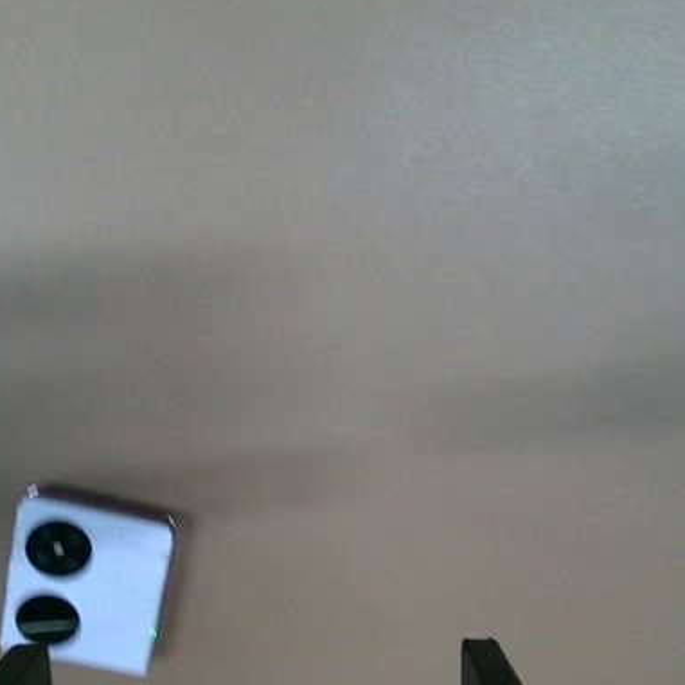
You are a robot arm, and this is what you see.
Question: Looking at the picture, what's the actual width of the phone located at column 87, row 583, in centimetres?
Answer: approximately 7.4 cm

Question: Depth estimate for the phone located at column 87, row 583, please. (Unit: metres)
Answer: approximately 0.331 m

